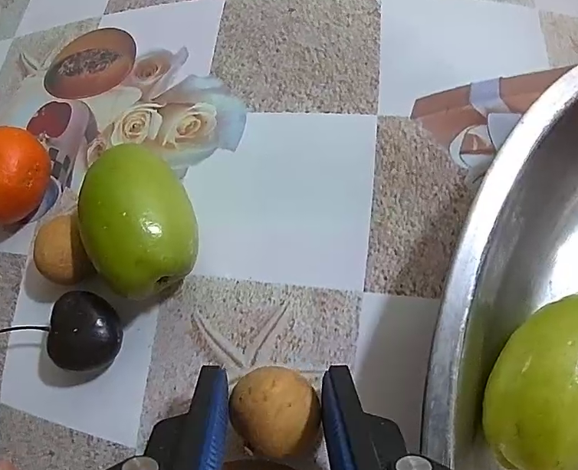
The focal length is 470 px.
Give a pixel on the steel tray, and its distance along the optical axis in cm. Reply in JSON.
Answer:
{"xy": [456, 270], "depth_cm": 10.5}

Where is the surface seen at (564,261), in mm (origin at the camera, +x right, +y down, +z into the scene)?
(85, 7, 126)

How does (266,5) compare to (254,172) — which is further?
(266,5)

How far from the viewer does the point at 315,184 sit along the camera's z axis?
0.152 metres

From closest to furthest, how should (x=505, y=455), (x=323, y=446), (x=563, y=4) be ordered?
(x=505, y=455) < (x=323, y=446) < (x=563, y=4)

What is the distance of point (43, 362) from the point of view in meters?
0.152

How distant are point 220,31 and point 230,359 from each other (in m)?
0.129

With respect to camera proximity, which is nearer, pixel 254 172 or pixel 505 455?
pixel 505 455

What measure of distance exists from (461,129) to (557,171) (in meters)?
0.038

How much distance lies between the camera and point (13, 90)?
20.1 centimetres

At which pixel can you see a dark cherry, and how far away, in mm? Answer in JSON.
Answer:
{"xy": [84, 340], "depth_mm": 132}

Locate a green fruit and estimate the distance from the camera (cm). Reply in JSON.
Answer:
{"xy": [557, 386], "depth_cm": 9.0}

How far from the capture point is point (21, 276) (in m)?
0.166

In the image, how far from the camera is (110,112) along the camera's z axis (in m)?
0.180

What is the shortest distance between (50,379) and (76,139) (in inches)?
3.86

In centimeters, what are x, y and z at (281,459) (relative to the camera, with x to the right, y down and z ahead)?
(-0.2, 6.6, 12.8)

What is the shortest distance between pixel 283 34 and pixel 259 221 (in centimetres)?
7.7

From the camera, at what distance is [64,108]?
18.8cm

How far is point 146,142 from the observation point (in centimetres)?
17.1

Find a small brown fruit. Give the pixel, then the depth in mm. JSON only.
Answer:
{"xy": [274, 412], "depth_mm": 110}

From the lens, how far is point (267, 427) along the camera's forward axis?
10.9 cm
